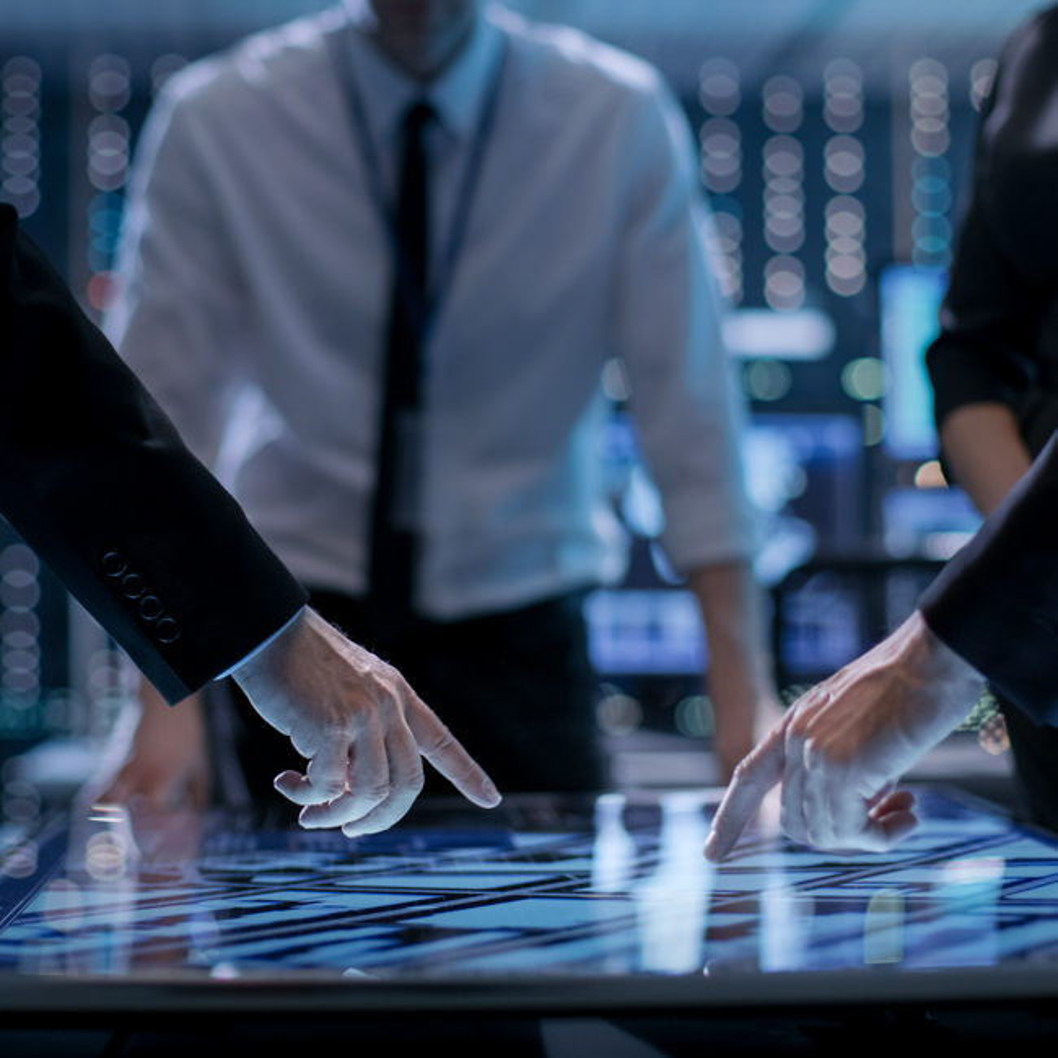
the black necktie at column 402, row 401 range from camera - 173.8 centimeters
